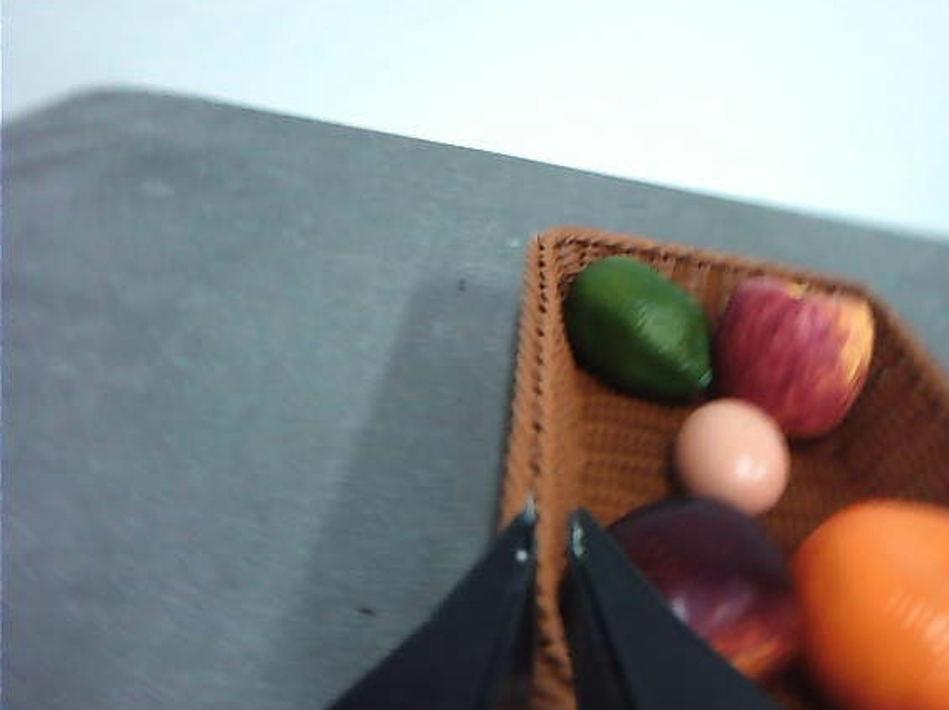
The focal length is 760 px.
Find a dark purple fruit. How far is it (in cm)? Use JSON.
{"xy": [714, 581], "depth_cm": 20.6}
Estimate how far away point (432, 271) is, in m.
0.481
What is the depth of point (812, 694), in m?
0.243
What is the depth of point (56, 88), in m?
0.674
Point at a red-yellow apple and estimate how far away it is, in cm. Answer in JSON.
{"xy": [795, 353], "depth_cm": 33.8}
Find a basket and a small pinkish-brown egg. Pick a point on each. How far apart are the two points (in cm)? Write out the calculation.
Basket: pixel (536, 353), depth ≈ 29.4 cm
Small pinkish-brown egg: pixel (734, 455), depth ≈ 29.2 cm
Offset across the image ≈ 8.5 cm
Depth offset = 29.4 − 29.2 = 0.2 cm
Distance = √(offset across the image² + depth offset²) = √(8.5² + 0.2²) = 8.5 cm
